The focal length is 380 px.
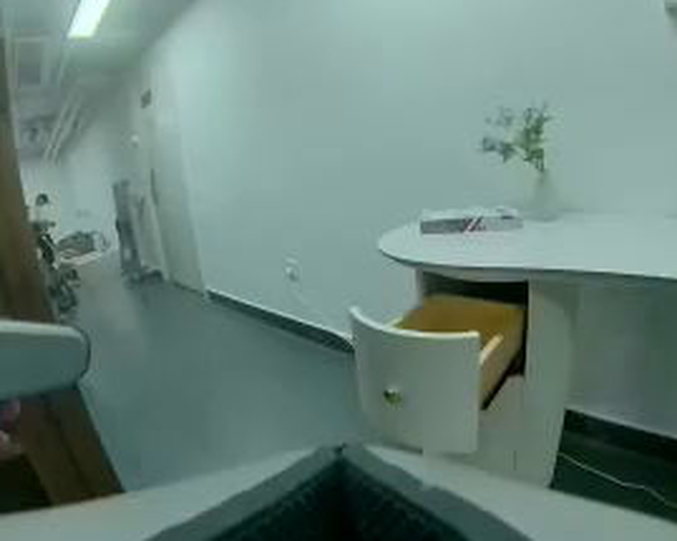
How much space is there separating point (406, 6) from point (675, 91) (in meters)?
0.902

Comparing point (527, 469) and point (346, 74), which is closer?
point (527, 469)

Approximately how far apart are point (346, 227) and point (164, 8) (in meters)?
2.360

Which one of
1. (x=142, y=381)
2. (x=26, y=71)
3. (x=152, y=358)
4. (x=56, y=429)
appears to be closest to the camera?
(x=56, y=429)

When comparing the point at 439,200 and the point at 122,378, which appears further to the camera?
the point at 122,378

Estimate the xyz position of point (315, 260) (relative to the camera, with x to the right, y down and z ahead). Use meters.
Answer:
(-0.113, -0.050, 1.889)

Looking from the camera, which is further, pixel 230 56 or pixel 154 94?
pixel 154 94

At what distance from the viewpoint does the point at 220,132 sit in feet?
7.335

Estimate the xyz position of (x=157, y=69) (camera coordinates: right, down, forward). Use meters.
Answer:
(-1.476, -1.633, 2.713)

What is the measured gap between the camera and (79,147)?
3.948 metres

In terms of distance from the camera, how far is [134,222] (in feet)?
12.330

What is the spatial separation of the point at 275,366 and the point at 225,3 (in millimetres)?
2049

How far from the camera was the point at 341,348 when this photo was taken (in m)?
1.925

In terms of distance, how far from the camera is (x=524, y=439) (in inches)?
31.74

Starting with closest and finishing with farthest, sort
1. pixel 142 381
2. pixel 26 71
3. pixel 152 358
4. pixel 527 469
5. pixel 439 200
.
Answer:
pixel 527 469 → pixel 439 200 → pixel 142 381 → pixel 152 358 → pixel 26 71

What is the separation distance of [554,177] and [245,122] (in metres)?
1.639

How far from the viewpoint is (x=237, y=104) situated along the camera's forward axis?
202.9 centimetres

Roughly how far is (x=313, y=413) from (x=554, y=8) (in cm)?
161.7

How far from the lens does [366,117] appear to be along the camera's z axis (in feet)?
4.693

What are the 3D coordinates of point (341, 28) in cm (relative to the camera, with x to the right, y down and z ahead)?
(0.9, -98.6, 139.7)

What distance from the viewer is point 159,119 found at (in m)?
2.877

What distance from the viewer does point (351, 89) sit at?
1447mm

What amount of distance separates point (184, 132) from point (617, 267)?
2785mm
